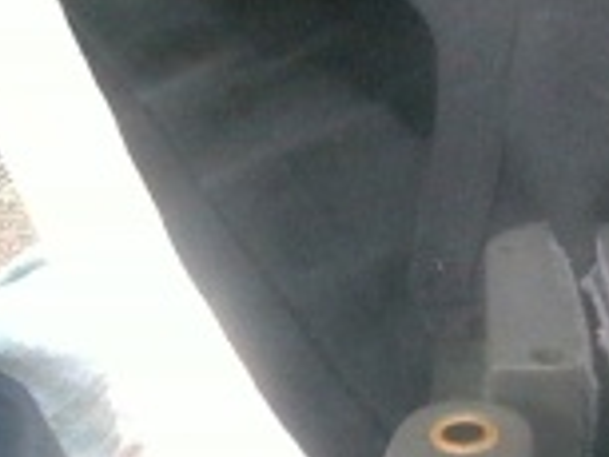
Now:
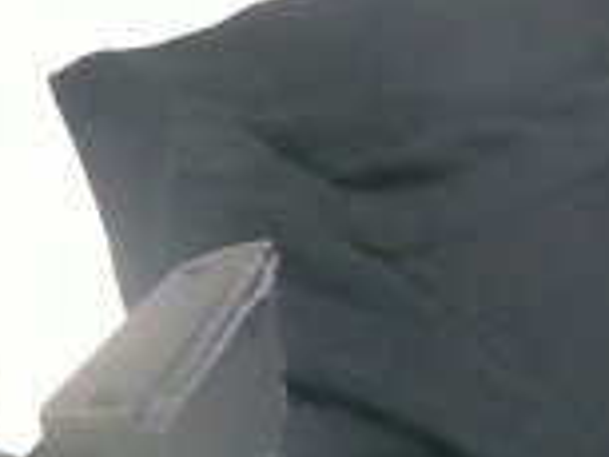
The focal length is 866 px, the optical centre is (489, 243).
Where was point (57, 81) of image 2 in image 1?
out of view
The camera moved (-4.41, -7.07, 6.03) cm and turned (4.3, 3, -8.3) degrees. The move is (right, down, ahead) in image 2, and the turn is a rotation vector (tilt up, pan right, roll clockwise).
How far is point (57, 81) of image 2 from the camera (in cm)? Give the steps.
Match in image 1: out of view, so can't triangulate
Estimated depth ~ 24.1 cm
